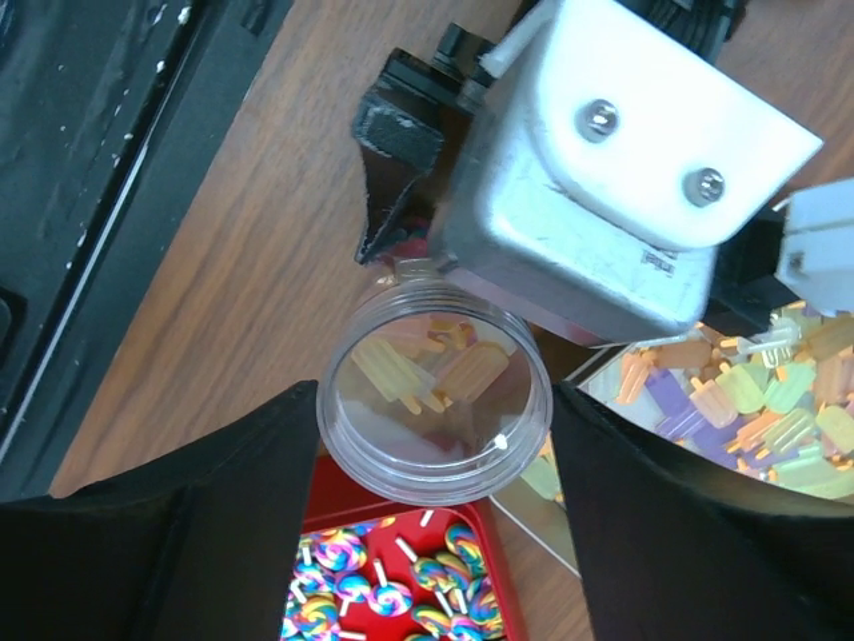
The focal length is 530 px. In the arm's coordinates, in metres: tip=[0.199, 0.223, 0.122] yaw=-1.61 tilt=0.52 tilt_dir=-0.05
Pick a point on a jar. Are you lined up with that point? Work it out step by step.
Jar: pixel (434, 394)
Where the gripper would land: (433, 348)
Error right in the image ≈ 0.001 m
Error up in the image ≈ -0.016 m
Image right, in the arm's axes = (cos(yaw), sin(yaw)) = (cos(-1.61), sin(-1.61)) = (-0.039, -0.999)
Image up, in the arm's axes = (-sin(yaw), cos(yaw)) = (0.999, -0.039)
Move = error right × image right + error up × image up = 0.001 × (-0.039, -0.999) + (-0.016) × (0.999, -0.039) = (-0.016, 0.000) m
New position = tip + move = (0.199, 0.223) + (-0.016, 0.000) = (0.183, 0.223) m
Length of the move = √((-0.016)² + 0.000²) = 0.016 m
Lined up (within 0.02 m)? 0.016 < 0.02, so yes
